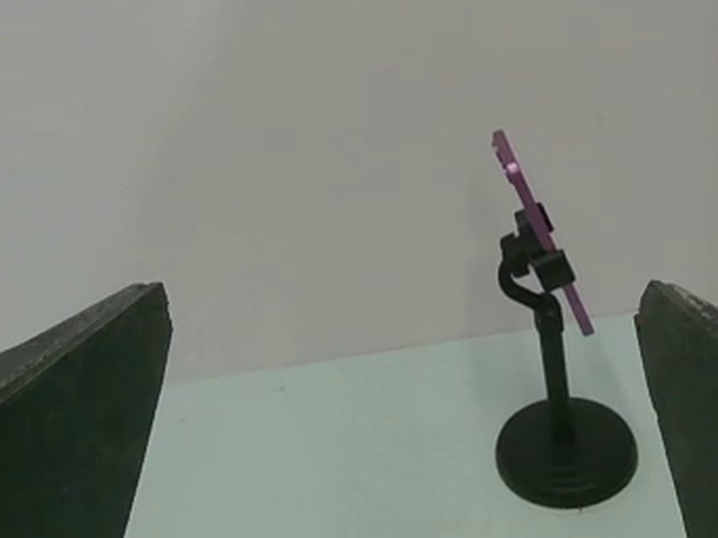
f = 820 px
<question>Between the black phone stand at 566,434 and the purple phone at 536,216, which is nearer the lens?</question>
<answer>the purple phone</answer>
<question>how far away is the surface at 128,172 from the camera in this shot</question>
<answer>roughly 75.2 cm</answer>
<question>Estimate depth: the surface at 250,176.</question>
<answer>roughly 74.8 cm</answer>
<question>How far apart, point to point, are the purple phone at 536,216 and the black phone stand at 566,434?</question>
<answer>roughly 21.5 cm</answer>
<question>Quick one: the surface at 114,319 nearer the lens than the surface at 371,107? Answer yes or no.</question>
<answer>yes</answer>
<question>What distance is the surface at 264,86 from the camera at?</question>
<answer>roughly 70.5 cm</answer>
